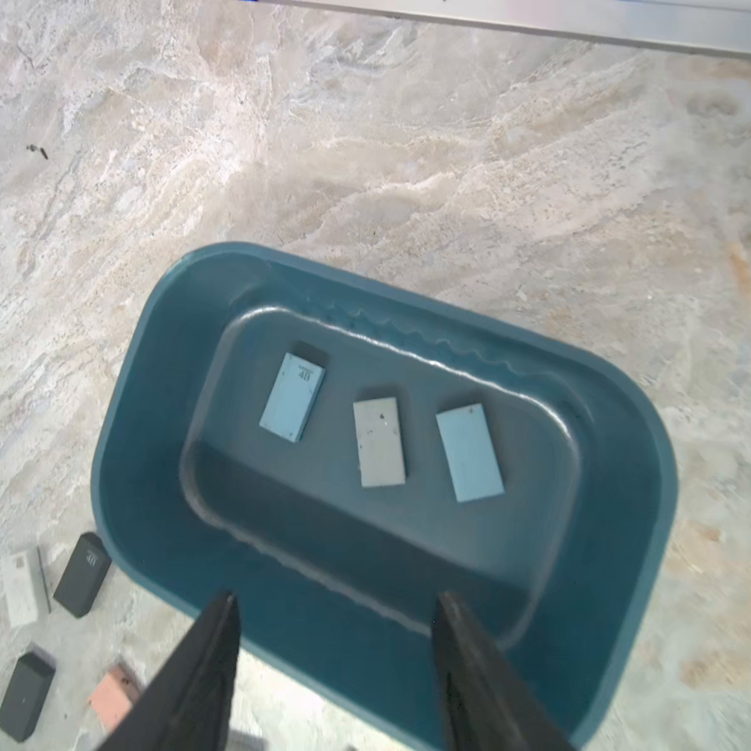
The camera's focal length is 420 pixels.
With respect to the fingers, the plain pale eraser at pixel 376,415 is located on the right.
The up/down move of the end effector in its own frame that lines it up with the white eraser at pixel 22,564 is 148 millimeters down.
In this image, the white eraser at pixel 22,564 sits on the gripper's left.
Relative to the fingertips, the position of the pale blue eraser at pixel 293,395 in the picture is higher.
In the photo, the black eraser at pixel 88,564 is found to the left of the gripper.
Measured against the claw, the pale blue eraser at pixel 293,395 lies left.
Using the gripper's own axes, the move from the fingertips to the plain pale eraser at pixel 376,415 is 18 millimeters to the right, 36 millimeters down and 138 millimeters forward.
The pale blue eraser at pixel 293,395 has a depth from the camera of 246 millimeters.
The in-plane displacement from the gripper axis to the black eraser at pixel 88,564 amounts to 164 millimeters to the left and 137 millimeters down.
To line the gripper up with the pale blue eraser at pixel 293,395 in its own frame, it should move 29 millimeters to the left and 32 millimeters down.
